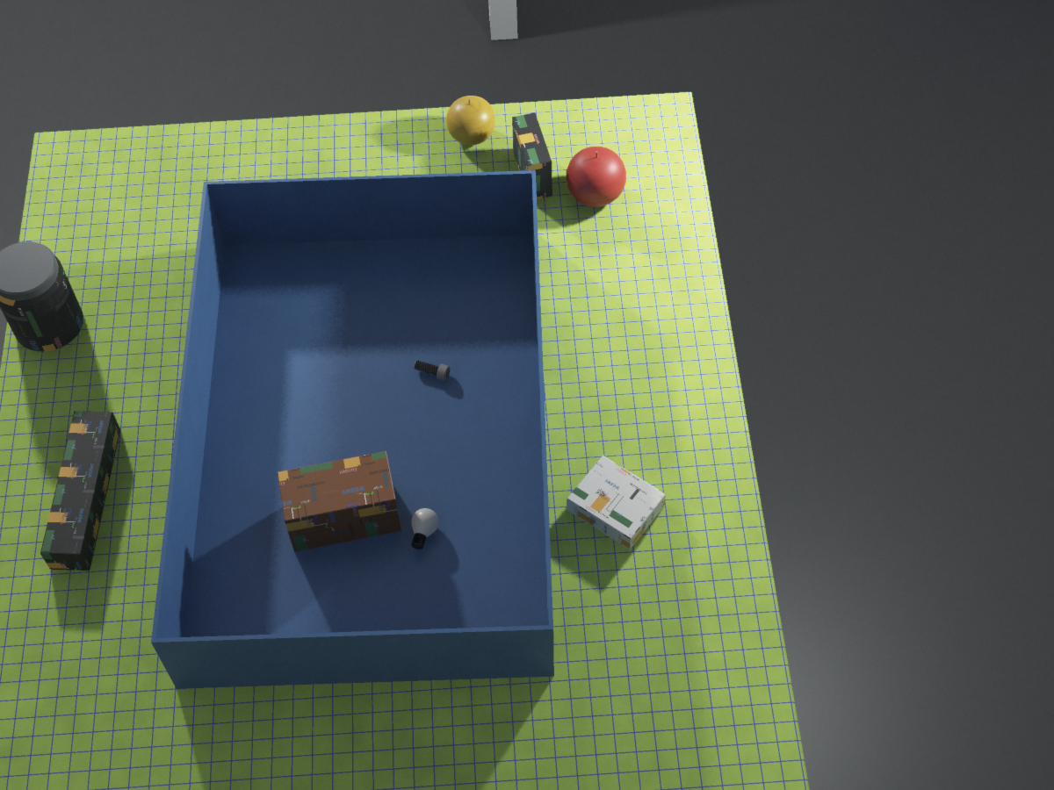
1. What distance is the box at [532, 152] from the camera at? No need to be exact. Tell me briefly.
Somewhere near 1.9m.
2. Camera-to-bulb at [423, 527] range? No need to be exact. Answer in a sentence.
It's roughly 1.7m from the lens.
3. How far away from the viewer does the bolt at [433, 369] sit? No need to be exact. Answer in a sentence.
I'd say 1.8m.
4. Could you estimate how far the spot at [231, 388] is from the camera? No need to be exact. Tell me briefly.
Roughly 1.8m from the viewpoint.
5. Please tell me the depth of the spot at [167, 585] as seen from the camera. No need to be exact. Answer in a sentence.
The camera is 1.6m from the spot at [167, 585].
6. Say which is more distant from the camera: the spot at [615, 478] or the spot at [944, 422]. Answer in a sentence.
I think the spot at [944, 422].
